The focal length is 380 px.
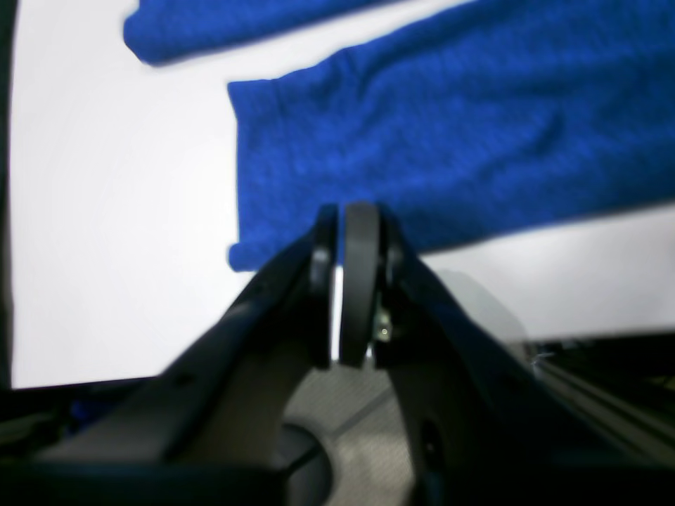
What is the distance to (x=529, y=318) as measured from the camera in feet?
0.446

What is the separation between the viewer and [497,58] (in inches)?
6.08

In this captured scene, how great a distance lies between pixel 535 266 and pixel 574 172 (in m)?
0.038

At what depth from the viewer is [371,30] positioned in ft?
0.572

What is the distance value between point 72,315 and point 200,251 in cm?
8.2

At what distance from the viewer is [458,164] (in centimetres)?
15.1

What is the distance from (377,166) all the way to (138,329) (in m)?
0.138

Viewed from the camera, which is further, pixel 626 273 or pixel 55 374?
pixel 55 374

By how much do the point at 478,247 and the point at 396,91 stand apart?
0.076m

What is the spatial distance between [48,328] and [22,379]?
0.103 feet

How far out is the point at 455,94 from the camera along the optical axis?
0.157 m

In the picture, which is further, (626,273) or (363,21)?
(363,21)

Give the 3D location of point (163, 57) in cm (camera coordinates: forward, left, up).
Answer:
(20.9, 9.3, 10.5)

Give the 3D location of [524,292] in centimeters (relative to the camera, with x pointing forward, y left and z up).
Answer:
(13.7, -6.9, -1.4)

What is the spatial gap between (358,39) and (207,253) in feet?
0.399

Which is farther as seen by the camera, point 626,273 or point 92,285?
point 92,285

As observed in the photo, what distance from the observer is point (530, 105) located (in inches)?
5.78

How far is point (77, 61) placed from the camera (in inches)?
9.15

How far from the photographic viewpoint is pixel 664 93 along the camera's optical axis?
0.434 feet

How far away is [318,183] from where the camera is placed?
0.554ft

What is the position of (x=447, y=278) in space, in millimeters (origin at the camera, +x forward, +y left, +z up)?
(148, -43, -10)
